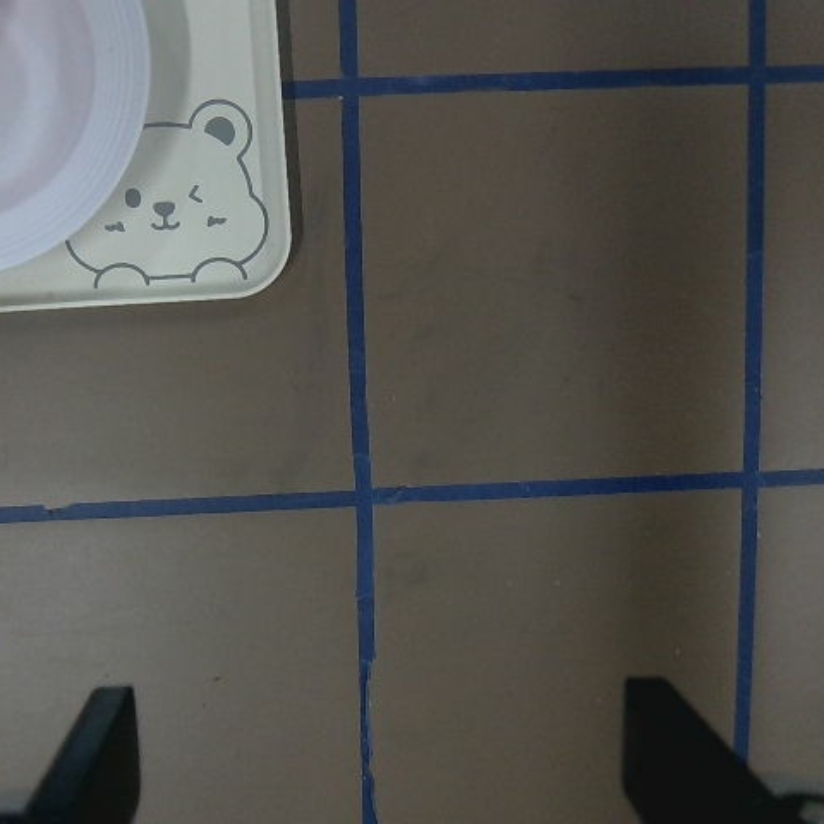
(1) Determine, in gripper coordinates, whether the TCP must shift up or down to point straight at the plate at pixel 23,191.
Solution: It's up in the gripper's frame.
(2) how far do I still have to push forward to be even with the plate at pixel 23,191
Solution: Roughly 30.1cm.
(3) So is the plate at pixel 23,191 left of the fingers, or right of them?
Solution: Left, as far as I can tell.
